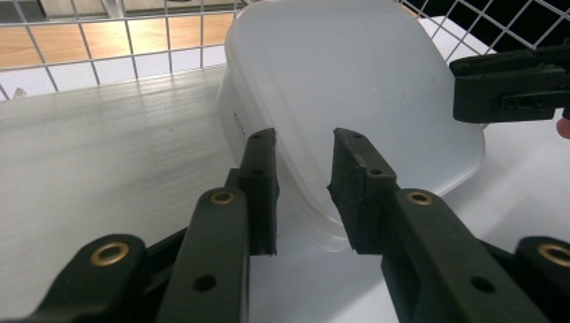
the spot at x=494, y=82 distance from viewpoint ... 14.4 cm
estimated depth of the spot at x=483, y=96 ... 14.9 cm
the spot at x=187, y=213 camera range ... 16.0 cm
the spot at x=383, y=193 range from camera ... 6.9 cm
